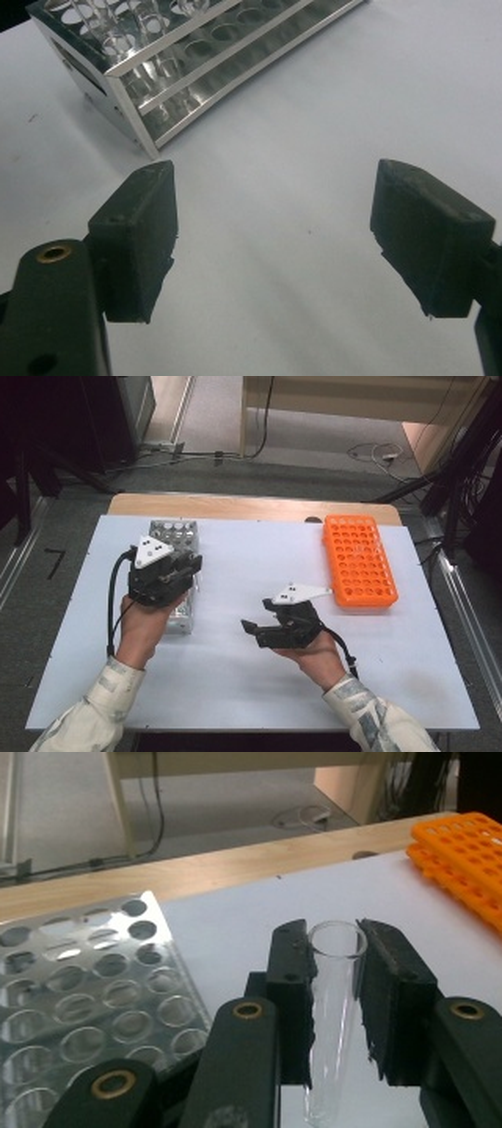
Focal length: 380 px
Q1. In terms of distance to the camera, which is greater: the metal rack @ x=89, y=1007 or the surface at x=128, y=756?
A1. the surface at x=128, y=756

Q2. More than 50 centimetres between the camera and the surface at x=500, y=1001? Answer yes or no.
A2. no

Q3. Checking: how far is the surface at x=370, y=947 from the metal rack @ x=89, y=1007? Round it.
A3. 17 centimetres

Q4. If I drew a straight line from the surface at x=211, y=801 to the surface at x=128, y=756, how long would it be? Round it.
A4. 70 centimetres

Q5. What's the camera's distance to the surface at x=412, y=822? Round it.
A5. 58 centimetres

